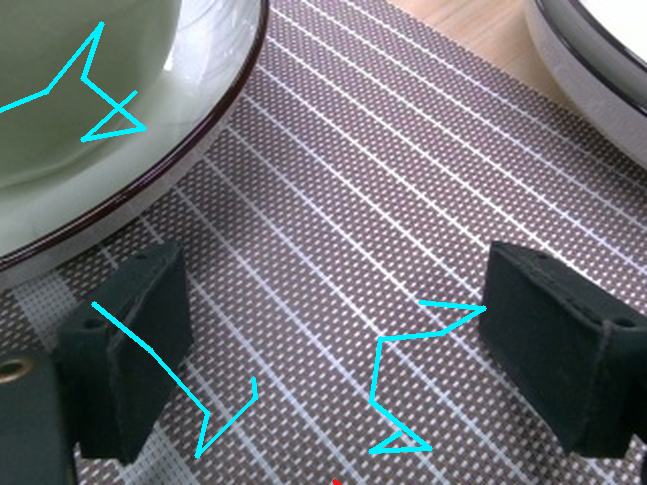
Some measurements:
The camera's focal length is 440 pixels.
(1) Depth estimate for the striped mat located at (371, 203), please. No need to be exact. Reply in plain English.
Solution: About 12 centimetres from the camera.
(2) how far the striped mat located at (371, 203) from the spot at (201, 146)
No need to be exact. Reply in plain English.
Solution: The distance is about 5 centimetres.
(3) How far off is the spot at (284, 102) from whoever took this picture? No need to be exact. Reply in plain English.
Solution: Roughly 14 centimetres from the viewpoint.
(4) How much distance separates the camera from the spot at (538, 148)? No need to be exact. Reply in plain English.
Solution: Looks like 14 centimetres.
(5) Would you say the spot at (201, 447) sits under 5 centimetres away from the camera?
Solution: no
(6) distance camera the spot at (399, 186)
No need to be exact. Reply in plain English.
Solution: The spot at (399, 186) sits about 13 centimetres away.
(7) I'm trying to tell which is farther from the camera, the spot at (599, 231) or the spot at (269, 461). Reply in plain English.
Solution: Probably the spot at (599, 231).
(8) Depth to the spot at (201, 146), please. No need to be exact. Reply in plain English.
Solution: It's 9 centimetres away.
